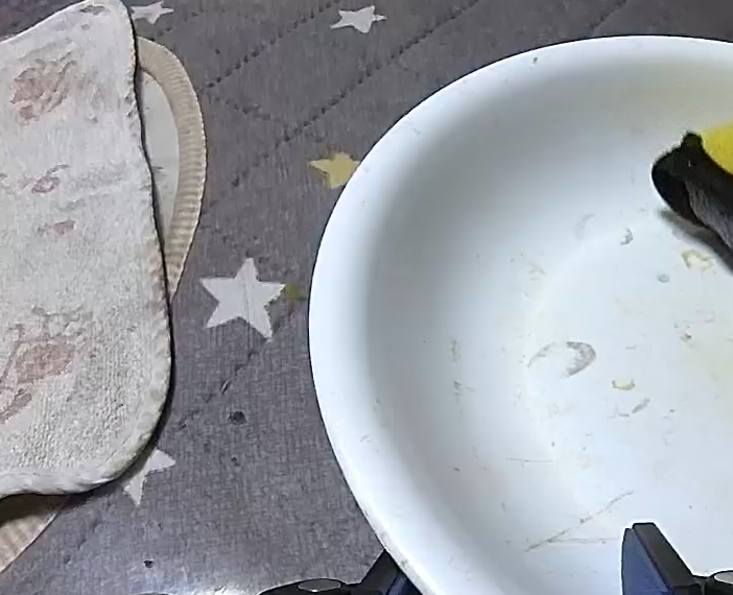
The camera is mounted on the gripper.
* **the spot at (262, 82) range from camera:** 30.2 centimeters
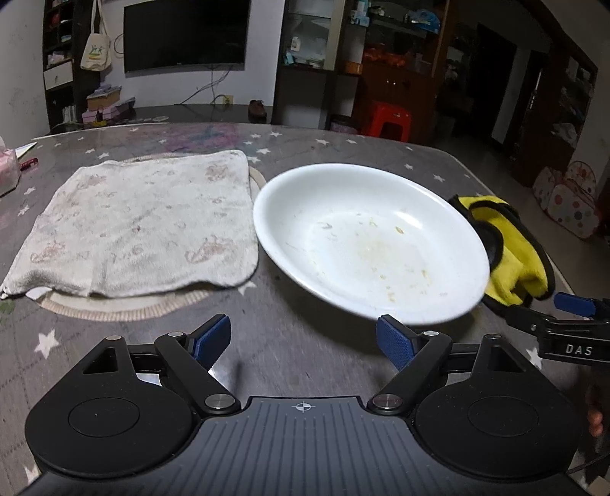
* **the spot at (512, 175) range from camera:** 287.4 centimeters
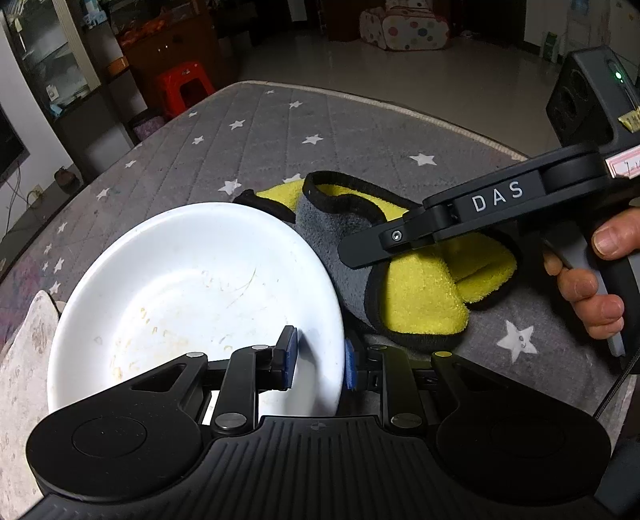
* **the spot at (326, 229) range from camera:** 15.8 centimeters
